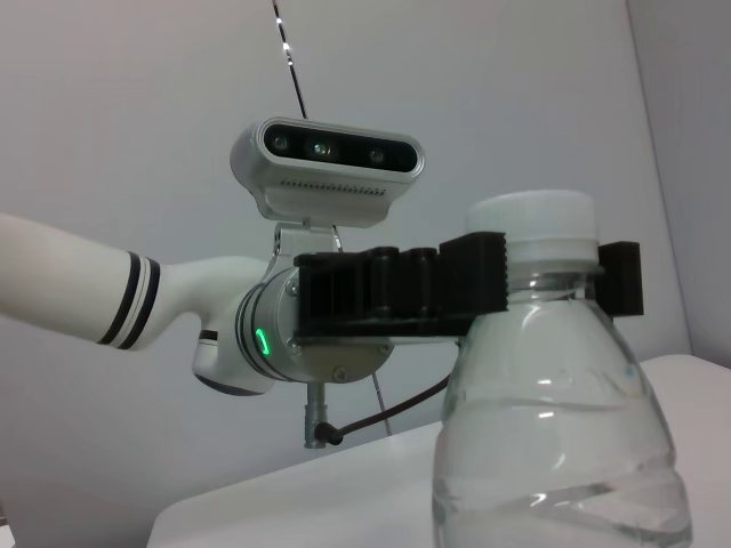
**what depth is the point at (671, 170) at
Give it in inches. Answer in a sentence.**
The range from the camera to the point at (671, 170) is 29.6 in.

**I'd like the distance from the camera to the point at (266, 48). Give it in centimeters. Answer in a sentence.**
From where the picture was taken, the point at (266, 48) is about 70.3 cm away.

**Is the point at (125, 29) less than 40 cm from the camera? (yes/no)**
No

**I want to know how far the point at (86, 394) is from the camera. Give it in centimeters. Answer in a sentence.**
The point at (86, 394) appears at a camera distance of 71.1 cm.

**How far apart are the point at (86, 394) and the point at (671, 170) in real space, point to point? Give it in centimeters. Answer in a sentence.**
The direct distance between the point at (86, 394) and the point at (671, 170) works out to 65.7 cm.

